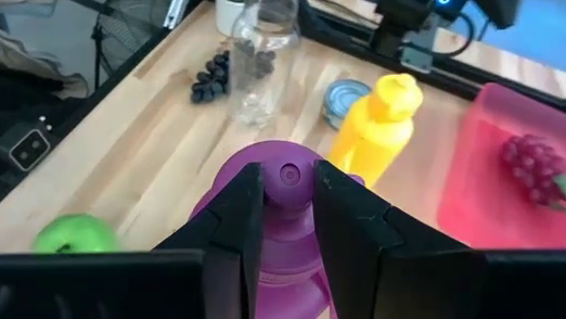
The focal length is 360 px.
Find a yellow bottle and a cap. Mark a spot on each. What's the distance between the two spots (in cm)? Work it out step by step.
Yellow bottle: pixel (376, 129), depth ≈ 37.2 cm
Cap: pixel (396, 100), depth ≈ 34.3 cm
Difference across the image ≈ 3.1 cm
Depth difference = 37.2 - 34.3 = 2.9 cm
Straight-line distance = sqrt(difference across the image^2 + depth difference^2) = sqrt(3.1^2 + 2.9^2) = 4.2 cm
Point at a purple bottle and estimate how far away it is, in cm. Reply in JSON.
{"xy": [292, 286], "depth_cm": 12.4}
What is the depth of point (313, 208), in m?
0.099
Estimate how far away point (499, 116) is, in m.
0.583
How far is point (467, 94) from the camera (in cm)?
61.3
